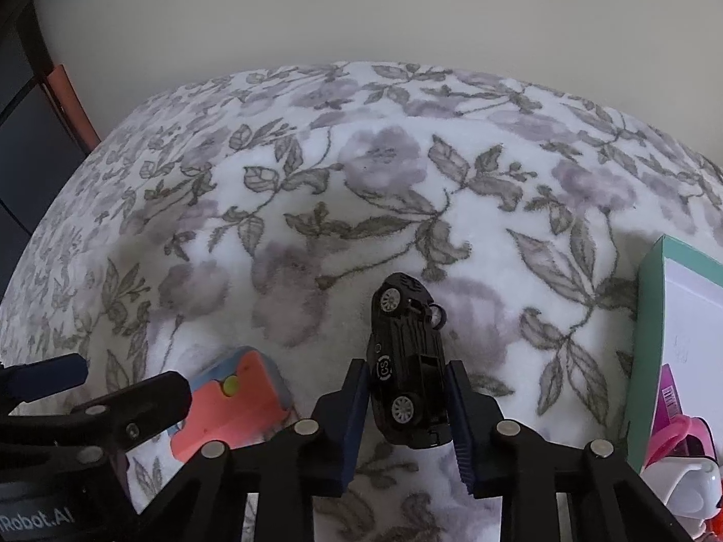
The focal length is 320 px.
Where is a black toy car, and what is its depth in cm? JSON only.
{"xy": [404, 353], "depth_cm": 11.6}
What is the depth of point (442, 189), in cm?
19.2
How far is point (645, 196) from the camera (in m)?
0.182
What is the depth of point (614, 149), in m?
0.209
